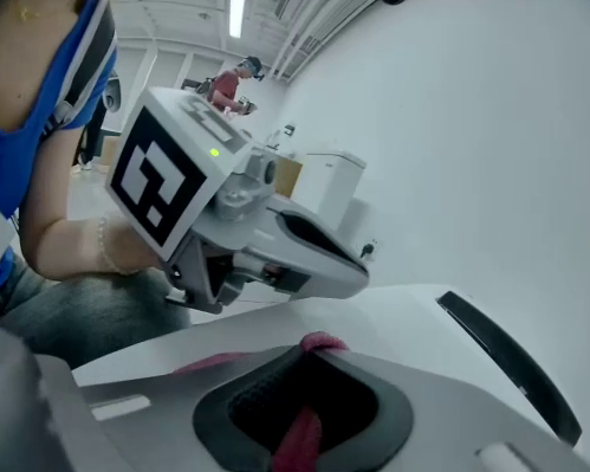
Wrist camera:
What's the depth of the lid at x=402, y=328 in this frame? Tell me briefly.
Around 15.6 cm.
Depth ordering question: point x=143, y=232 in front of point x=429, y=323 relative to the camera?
Yes.
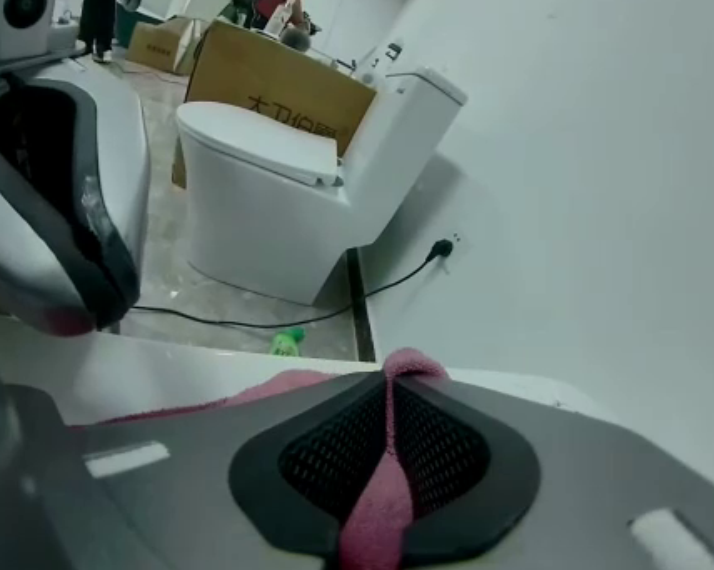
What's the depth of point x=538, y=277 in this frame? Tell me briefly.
Around 32.2 cm.
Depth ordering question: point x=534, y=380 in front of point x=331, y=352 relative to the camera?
Yes.
